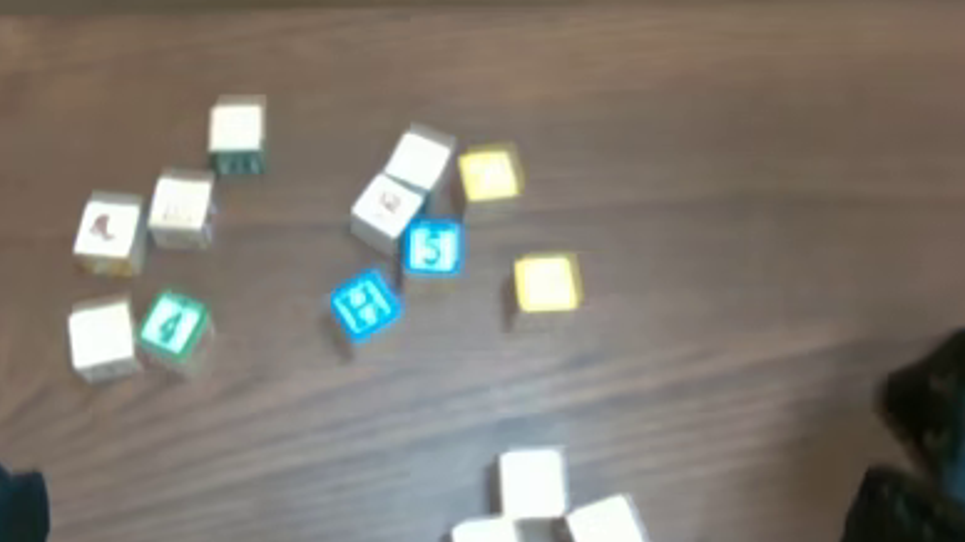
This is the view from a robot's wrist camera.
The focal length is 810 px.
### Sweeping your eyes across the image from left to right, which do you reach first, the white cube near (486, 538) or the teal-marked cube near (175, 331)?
the teal-marked cube

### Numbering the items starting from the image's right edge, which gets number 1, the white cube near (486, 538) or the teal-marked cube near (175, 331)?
the white cube

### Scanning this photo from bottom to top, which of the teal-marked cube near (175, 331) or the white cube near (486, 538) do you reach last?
the teal-marked cube

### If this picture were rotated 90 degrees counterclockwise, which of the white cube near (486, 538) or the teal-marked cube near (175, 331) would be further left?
the teal-marked cube

